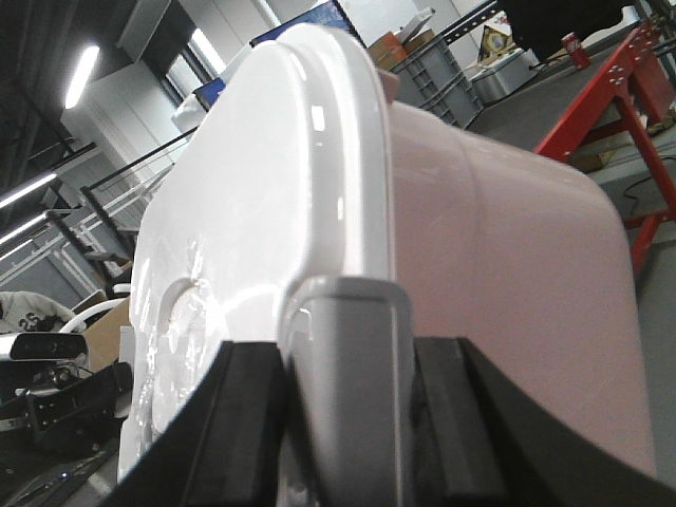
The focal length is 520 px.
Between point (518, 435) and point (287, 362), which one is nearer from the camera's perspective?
point (518, 435)

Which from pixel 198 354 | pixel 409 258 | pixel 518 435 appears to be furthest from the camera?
pixel 198 354

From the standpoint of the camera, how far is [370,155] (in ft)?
0.37

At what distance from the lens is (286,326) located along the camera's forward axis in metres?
0.11

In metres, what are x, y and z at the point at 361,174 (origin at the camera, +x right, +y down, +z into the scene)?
(0.005, -0.013, 0.111)

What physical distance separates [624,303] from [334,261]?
206 mm

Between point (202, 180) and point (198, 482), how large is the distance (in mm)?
153

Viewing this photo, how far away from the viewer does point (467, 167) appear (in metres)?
0.17

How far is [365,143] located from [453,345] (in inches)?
1.81

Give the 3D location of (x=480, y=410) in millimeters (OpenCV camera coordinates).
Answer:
(23, 28, 86)

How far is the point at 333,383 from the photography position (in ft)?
0.31

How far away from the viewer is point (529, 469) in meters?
0.07

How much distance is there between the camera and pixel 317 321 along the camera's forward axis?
0.320 feet

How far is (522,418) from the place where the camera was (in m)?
0.08

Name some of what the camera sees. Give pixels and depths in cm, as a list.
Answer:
- matching latch [344, 349]: 9.5 cm

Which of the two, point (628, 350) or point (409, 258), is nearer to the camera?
point (409, 258)

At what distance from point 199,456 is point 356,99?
8.2cm

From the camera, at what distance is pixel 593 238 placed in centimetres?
23.4
